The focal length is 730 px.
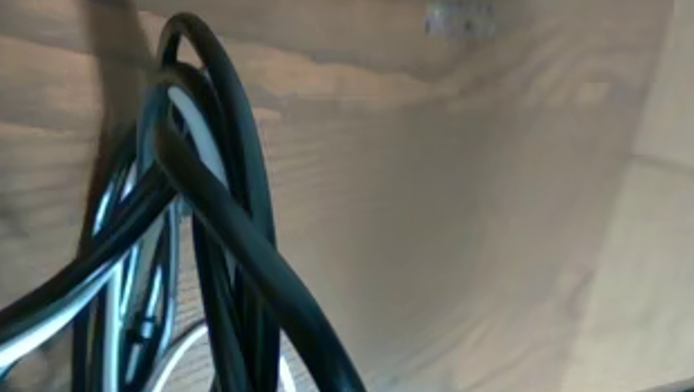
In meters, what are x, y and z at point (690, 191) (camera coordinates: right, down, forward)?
(0.344, -0.004, 0.788)

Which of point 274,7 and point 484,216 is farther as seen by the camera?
point 484,216

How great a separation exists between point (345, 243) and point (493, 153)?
166 millimetres

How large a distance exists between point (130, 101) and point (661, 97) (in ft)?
2.32

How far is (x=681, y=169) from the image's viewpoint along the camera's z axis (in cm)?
79.0

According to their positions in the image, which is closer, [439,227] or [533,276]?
[439,227]

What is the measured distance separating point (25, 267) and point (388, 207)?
20.4cm

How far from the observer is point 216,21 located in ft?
0.72

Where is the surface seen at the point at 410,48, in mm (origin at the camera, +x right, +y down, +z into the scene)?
(27, -66, 331)

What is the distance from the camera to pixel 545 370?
78.5 cm

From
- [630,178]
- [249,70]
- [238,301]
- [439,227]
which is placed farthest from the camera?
[630,178]

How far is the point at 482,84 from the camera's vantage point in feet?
1.35

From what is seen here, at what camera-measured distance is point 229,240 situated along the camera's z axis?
99mm

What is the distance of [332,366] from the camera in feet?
0.30

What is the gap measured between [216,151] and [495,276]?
44.0 centimetres

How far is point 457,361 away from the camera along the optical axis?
52.5cm

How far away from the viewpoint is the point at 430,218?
1.329 ft

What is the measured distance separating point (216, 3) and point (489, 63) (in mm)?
229

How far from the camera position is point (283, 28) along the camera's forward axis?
0.25 metres

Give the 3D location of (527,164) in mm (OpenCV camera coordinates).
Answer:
(123, -22, 527)

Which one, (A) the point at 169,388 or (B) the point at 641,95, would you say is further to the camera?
(B) the point at 641,95

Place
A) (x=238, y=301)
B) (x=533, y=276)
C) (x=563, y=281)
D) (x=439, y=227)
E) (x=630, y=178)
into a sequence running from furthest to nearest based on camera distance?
1. (x=630, y=178)
2. (x=563, y=281)
3. (x=533, y=276)
4. (x=439, y=227)
5. (x=238, y=301)

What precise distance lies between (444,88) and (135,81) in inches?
8.14
